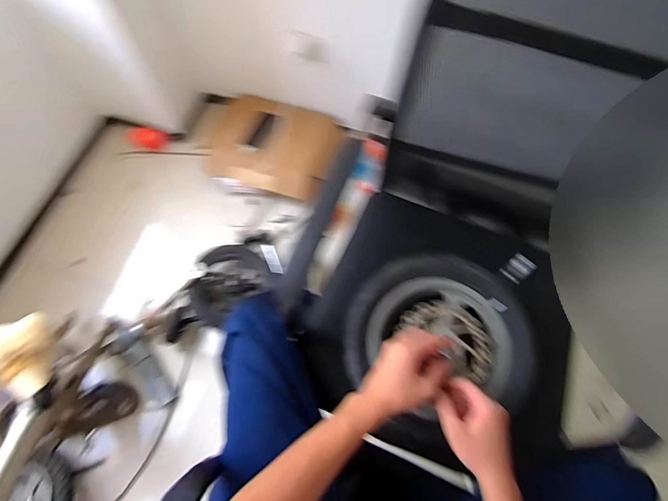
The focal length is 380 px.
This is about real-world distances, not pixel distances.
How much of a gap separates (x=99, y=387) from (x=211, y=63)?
1016 millimetres

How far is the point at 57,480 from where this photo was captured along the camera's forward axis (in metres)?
0.939

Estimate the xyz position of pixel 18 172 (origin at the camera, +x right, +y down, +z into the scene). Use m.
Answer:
(-0.978, -0.240, 1.182)

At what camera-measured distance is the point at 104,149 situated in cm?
136.0

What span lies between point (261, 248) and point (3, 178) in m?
0.803

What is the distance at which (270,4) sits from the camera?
116.9 cm

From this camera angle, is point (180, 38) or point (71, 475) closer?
point (71, 475)

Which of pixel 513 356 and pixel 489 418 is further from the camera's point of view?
pixel 513 356

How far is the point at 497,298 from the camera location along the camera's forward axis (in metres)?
0.608

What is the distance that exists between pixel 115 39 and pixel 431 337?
1.201m

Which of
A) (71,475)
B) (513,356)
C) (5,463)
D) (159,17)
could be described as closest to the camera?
(513,356)

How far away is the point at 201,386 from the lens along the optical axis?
1.083m

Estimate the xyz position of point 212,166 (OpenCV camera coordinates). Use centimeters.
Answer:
(-40.7, -28.0, 127.5)

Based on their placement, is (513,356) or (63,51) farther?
(63,51)

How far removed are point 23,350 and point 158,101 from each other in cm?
84.2

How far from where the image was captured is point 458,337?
0.585 m

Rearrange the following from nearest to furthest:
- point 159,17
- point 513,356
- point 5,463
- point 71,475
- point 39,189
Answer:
1. point 513,356
2. point 5,463
3. point 71,475
4. point 159,17
5. point 39,189

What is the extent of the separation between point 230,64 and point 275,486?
1.259m

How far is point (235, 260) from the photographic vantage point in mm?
1151

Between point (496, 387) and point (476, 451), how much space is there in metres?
0.161

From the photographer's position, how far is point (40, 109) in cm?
116.2

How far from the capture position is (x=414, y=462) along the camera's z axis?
2.137ft

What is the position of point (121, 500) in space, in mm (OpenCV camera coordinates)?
(-534, 631, 960)
